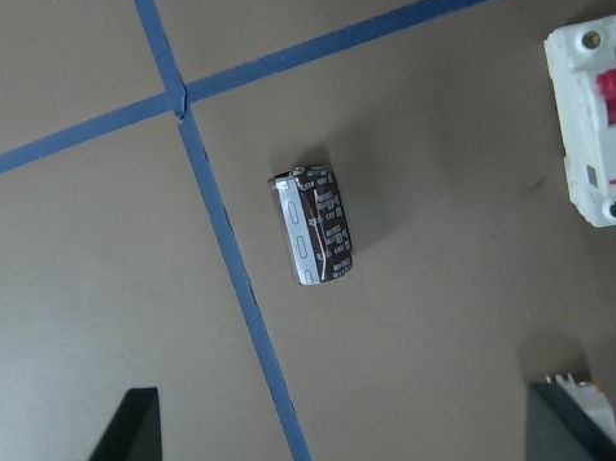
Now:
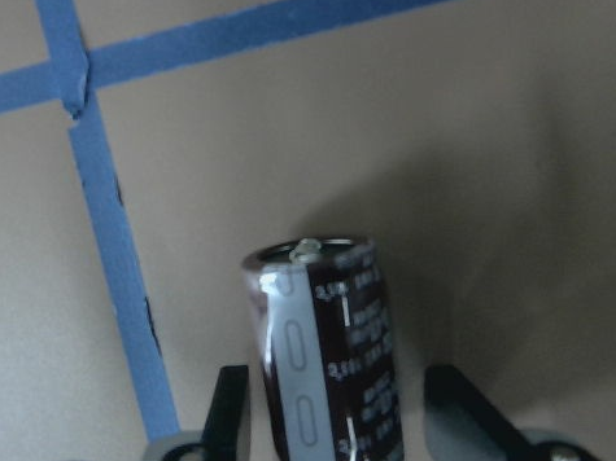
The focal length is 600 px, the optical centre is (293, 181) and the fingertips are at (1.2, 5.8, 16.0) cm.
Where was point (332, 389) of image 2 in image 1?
[311, 230]
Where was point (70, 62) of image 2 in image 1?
[176, 91]
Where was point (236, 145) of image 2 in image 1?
[261, 125]
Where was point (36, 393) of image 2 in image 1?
[171, 261]
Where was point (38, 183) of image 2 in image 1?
[164, 153]
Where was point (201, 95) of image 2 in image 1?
[242, 102]
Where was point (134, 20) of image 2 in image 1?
[205, 67]
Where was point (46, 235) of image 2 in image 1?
[170, 179]
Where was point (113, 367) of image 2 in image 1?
[209, 242]
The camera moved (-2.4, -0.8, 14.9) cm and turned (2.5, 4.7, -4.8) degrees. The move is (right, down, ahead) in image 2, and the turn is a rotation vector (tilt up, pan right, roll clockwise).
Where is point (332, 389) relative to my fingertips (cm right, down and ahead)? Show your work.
Same point in image 1: (311, 230)
Lens distortion: small
Without the rotation = (311, 230) rotated by (-2.5, -4.7, 4.8) degrees = (256, 256)
Disparity in y = 256 − 389 = -133 px
Pixels from centre = 256 − 181 = 75 px
Depth = (focal length × move down − pixels from centre × move ahead) / disparity = (600 × (-0.8) − 75 × 14.9) / (-133) = (-480 − 1117.5) / (-133) = -1597.5 / (-133) = 12.0 cm
Right of the camera = (x − centre x) × depth / focal length = (332 − 293) × 12.0 / 600 = 0.8 cm
Down from the camera = (y − centre y) × depth / focal length = (389 − 181) × 12.0 / 600 = 4.2 cm
From the fingertips = (right, down, depth) − fingertips = (0.8, 4.2, 12.0) − (1.2, 5.8, 16.0) = (-0.4, -1.6, -4.0) cm
Between the fingers? no
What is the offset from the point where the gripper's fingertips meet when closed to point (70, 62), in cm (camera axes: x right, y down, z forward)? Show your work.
Same point in image 1: (176, 91)
Lens distortion: small
Without the rotation = (176, 91) rotated by (-2.5, -4.7, 4.8) degrees = (132, 104)
Disparity in x = 132 − 70 = 62 px
Pixels from centre = 132 − 293 = -161 px
Depth = (focal length × move right − pixels from centre × move ahead) / disparity = (600 × (-2.4) − (-161) × 14.9) / 62 = (-1440 − (-2398.9)) / 62 = 958.9 / 62 = 15.5 cm
Right of the camera = (x − centre x) × depth / focal length = (70 − 293) × 15.5 / 600 = -5.8 cm
Down from the camera = (y − centre y) × depth / focal length = (62 − 181) × 15.5 / 600 = -3.1 cm
From the fingertips = (right, down, depth) − fingertips = (-5.8, -3.1, 15.5) − (1.2, 5.8, 16.0) = (-7.0, -8.9, -0.5) cm
Between the fingers? no
